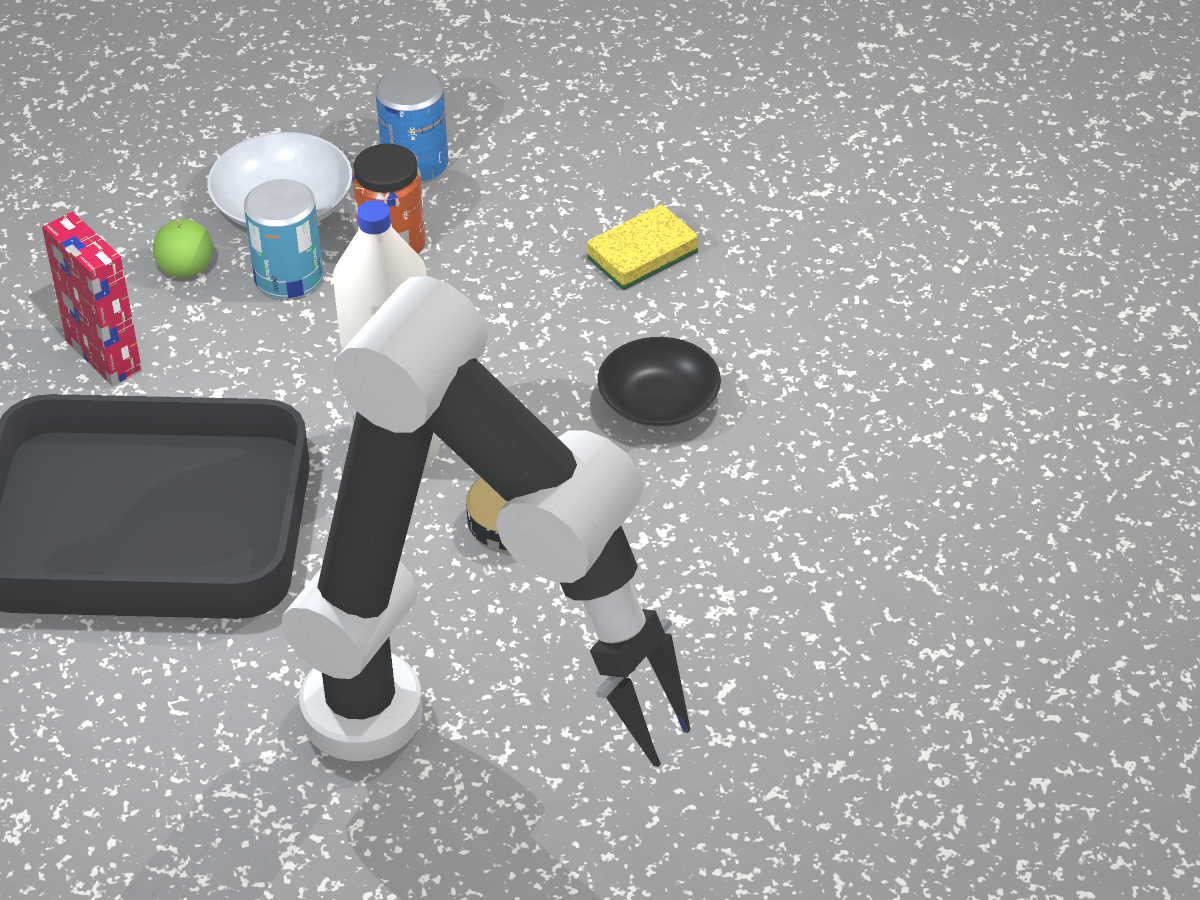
Distance of the can at (x=414, y=117) relative to the jar at (x=392, y=186)?
Answer:
About 0.13 meters apart.
Tell me how far into the scene the bin at (x=149, y=505) sits, measured from the camera.
Answer:
The bin at (x=149, y=505) sits about 2.73 meters away.
Tell me how far into the scene the sponge at (x=642, y=246) sits, measured from the camera.
Answer:
2.95 meters from the camera.
